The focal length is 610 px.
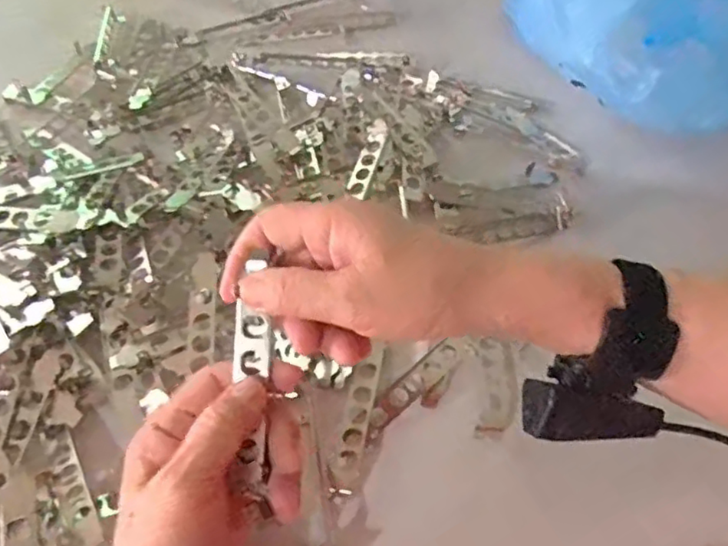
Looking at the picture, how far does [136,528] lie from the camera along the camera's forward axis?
28.1cm

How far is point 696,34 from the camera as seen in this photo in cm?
51.7

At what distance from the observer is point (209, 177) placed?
0.504 metres

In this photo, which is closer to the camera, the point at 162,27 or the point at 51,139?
the point at 51,139

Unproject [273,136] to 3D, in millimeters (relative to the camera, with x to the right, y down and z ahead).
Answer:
(-79, -119, 534)

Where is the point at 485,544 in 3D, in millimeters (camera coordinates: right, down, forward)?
(72, 161, 364)

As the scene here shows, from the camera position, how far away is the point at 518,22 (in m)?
0.639

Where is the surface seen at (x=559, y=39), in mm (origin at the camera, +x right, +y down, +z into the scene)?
(179, -213, 560)

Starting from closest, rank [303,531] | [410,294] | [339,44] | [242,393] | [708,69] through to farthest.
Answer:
[410,294], [242,393], [303,531], [708,69], [339,44]

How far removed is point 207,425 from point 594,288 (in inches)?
7.73

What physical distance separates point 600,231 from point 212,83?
38.3cm

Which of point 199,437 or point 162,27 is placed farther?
point 162,27

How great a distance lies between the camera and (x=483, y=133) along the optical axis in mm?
564

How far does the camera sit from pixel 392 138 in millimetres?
541

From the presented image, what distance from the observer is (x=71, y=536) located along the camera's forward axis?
0.354 m

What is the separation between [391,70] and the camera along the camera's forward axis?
1.947 ft

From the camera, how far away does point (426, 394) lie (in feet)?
1.357

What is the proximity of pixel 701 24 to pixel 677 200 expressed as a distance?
0.482 ft

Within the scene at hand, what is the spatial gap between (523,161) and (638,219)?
11.0 cm

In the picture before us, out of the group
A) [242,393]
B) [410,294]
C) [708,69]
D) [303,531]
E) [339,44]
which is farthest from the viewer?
[339,44]

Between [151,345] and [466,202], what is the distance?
0.875ft

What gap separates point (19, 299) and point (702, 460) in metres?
0.457

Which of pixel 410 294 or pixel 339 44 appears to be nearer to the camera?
pixel 410 294
